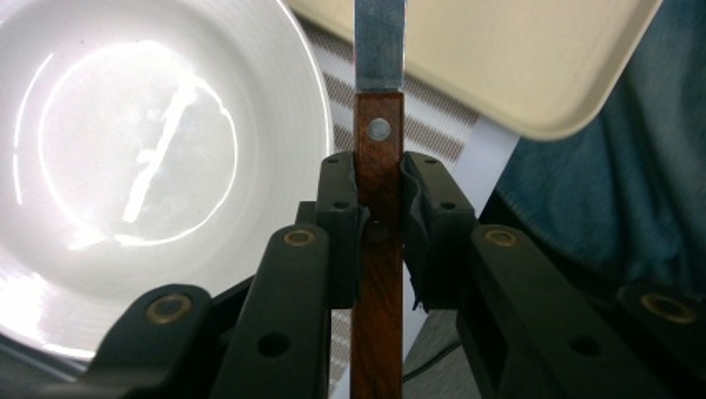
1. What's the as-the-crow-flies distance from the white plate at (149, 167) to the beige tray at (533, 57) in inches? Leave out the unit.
8.8
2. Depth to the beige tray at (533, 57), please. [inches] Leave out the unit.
8.0
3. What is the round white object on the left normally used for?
Serving or holding food
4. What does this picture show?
A black gripper holds a wooden-handled metal utensil between a shiny white dish and a beige tray, with blue fabric on the right.
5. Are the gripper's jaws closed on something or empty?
Closed on a wooden handle
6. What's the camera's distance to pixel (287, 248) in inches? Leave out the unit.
2.9
